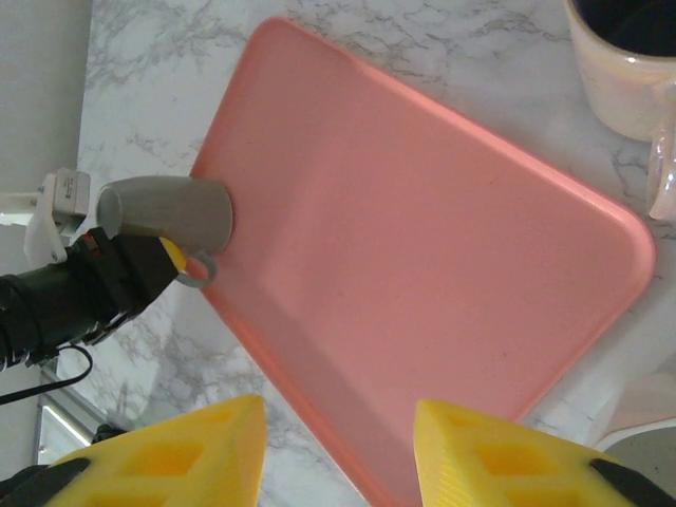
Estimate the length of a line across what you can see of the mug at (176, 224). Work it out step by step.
Actual span ~ 11.6 cm
Edges: (98, 196), (226, 242)
Span in the image = sqrt((226 - 98)**2 + (242 - 196)**2) = 136 px
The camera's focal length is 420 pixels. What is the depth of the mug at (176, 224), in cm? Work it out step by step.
Depth = focal length * actual span / span in the image = 420 * 11.6 / 136 = 35.8 cm
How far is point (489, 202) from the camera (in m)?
0.276
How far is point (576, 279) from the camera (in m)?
0.246
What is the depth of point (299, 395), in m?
0.365
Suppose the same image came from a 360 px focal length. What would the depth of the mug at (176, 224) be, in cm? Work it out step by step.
Depth = focal length * actual span / span in the image = 360 * 11.6 / 136 = 30.7 cm
